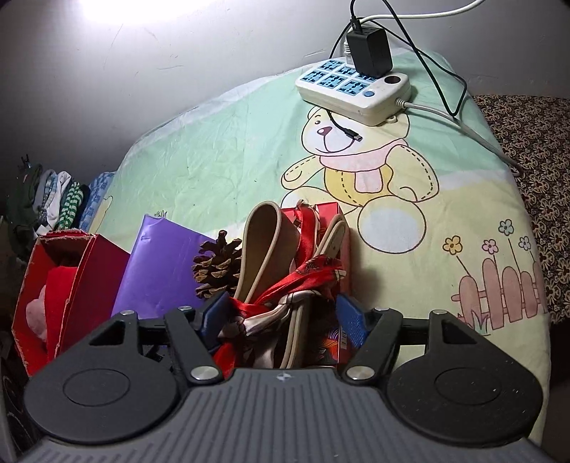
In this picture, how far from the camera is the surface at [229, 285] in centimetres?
16.6

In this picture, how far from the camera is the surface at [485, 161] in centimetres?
21.0

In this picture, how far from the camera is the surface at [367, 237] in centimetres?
23.1

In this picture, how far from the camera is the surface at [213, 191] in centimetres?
35.3

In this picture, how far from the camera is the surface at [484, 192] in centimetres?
19.9

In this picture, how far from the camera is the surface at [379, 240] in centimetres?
22.5

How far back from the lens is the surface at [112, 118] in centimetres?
54.5

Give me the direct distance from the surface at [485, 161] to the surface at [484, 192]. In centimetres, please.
4.1

